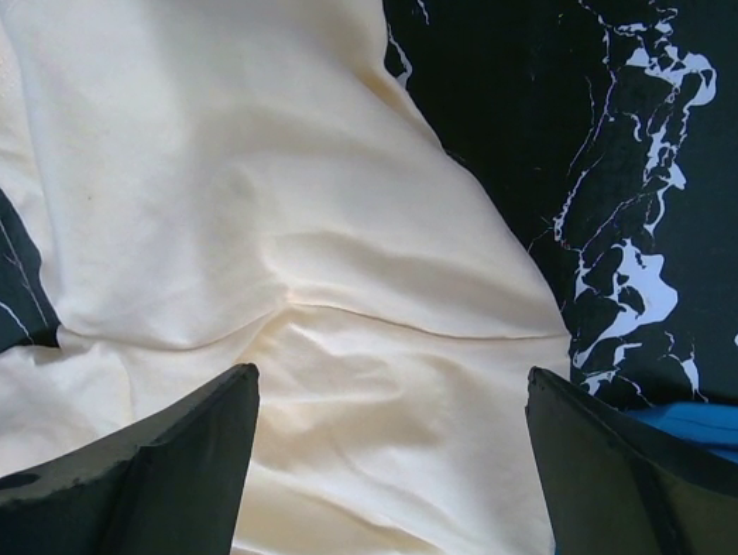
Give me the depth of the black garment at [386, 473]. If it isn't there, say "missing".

missing

Camera distance of the cloth at [291, 175]? If it isn't there, say "missing".

18.7 centimetres

